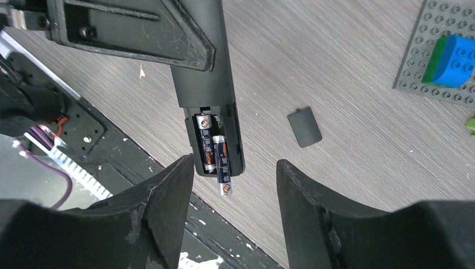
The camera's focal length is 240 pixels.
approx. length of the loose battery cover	6.0 centimetres
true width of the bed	Not visible
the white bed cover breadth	Not visible
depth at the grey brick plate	34.8 centimetres
